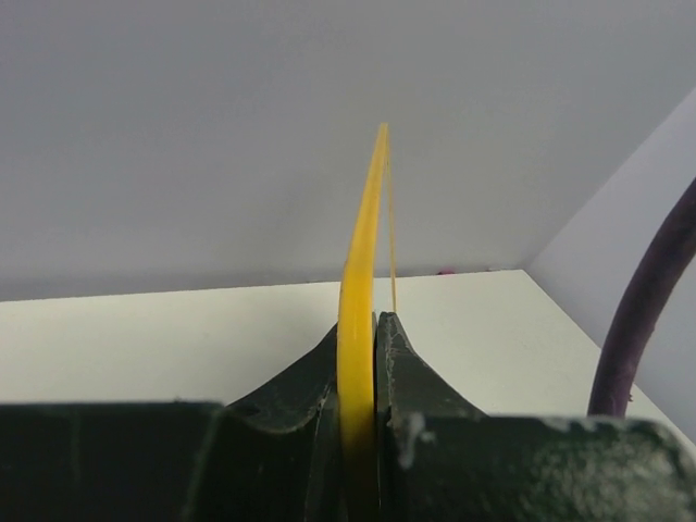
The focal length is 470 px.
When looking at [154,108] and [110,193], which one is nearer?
[154,108]

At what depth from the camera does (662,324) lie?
0.860m

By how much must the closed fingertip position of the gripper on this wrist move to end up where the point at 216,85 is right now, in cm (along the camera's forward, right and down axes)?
(17.6, -9.5, -13.7)

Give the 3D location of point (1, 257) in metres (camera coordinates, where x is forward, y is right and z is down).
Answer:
(0.338, -0.235, -0.002)

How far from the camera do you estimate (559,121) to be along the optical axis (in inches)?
24.65

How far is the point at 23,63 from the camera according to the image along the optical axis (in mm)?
260

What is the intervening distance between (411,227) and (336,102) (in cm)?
25.9

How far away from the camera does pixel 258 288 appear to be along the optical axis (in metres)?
0.516

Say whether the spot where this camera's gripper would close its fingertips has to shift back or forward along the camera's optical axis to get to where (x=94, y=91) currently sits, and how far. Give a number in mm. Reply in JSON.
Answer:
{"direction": "forward", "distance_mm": 140}

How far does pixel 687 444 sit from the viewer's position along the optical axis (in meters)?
0.788

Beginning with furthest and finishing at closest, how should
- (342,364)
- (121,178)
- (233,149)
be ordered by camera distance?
(233,149)
(121,178)
(342,364)

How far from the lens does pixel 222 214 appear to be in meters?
0.417

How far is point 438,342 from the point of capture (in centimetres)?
61.4

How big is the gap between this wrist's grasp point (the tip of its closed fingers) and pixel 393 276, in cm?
52.8

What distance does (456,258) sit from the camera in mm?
776

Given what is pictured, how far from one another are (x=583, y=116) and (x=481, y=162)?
20.2 centimetres

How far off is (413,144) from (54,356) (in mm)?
362

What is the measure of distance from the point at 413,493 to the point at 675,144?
3.454 feet

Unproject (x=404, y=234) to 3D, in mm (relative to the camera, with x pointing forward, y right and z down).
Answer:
(619, 75, -35)

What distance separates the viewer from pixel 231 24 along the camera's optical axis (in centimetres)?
30.0

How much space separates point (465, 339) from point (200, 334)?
0.380m

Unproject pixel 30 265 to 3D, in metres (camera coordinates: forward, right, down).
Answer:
(0.355, -0.227, 0.004)

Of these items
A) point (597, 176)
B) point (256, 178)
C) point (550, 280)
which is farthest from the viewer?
point (550, 280)

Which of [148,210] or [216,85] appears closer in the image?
[216,85]

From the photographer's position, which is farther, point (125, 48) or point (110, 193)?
point (110, 193)

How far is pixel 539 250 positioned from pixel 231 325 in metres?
0.786

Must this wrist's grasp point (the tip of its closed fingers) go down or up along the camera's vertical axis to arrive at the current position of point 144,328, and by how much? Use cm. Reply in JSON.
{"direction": "down", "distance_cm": 3.7}
